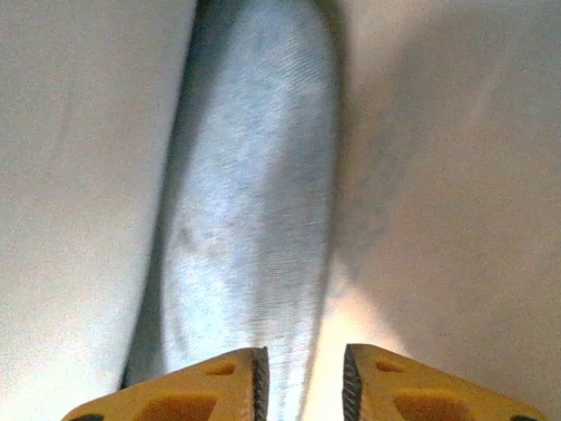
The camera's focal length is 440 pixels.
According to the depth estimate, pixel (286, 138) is 12.2 centimeters from the camera.
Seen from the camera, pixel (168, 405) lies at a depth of 7.3 centimeters.
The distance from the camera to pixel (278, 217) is 12.3 centimeters.
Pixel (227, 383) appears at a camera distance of 7.4 centimeters.
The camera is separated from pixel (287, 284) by 12.4 centimeters.
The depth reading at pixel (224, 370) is 8.1 centimeters.
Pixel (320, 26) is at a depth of 12.4 centimeters.
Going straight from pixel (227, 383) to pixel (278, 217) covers 5.7 centimeters.
